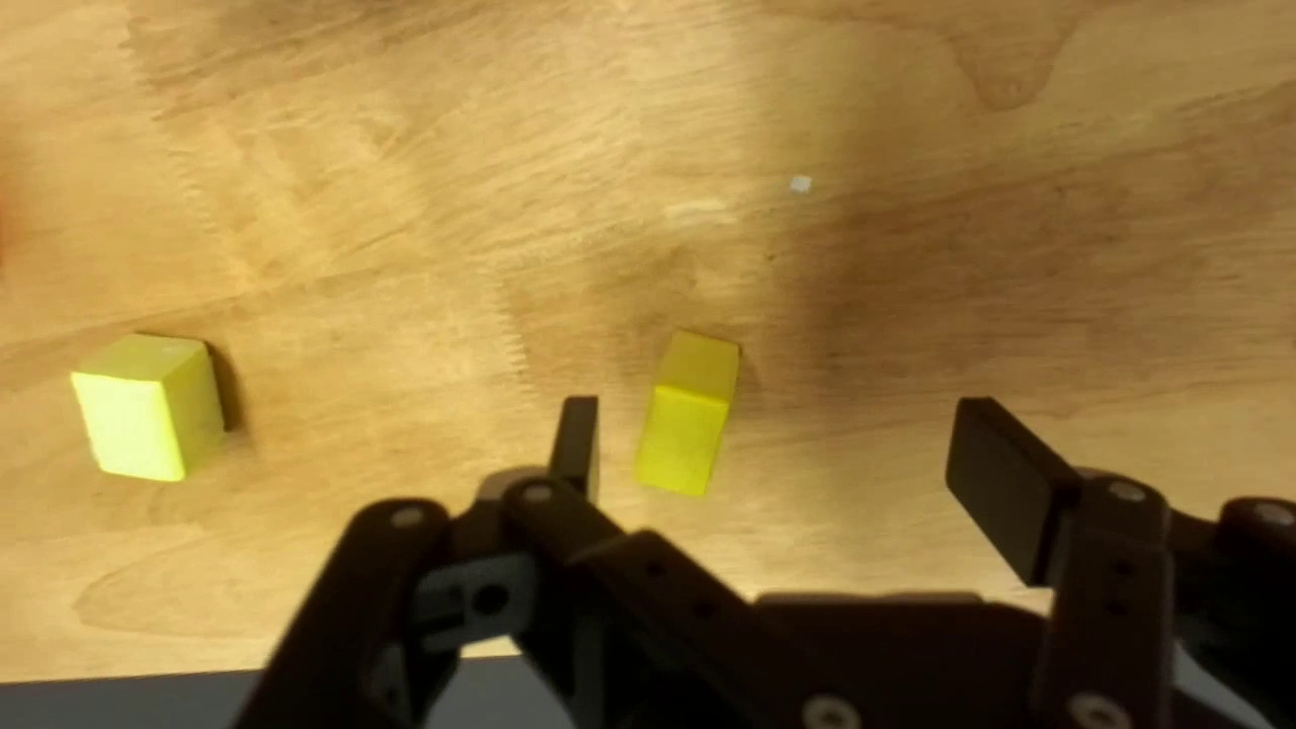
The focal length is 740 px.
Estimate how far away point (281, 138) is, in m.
0.201
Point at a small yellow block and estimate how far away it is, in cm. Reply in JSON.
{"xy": [690, 416], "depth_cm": 17.8}
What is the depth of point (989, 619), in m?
0.093
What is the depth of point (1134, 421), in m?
0.191
